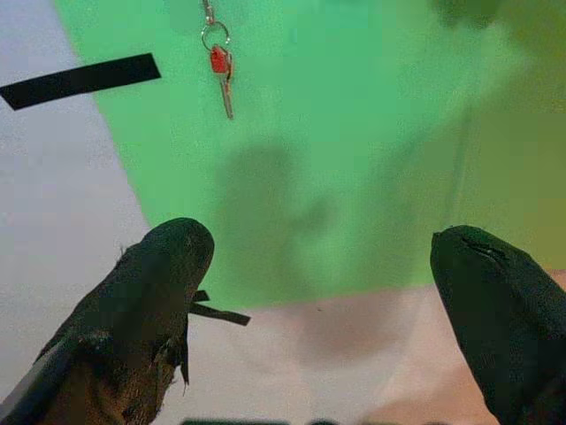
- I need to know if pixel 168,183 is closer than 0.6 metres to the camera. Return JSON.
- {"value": true}
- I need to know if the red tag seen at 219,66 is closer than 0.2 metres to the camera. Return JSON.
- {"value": false}
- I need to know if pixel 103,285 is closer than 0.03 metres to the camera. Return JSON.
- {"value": false}
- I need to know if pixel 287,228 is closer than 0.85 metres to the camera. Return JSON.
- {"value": true}
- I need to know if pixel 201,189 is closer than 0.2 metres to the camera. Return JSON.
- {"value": false}
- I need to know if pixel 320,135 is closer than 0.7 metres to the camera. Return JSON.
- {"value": true}
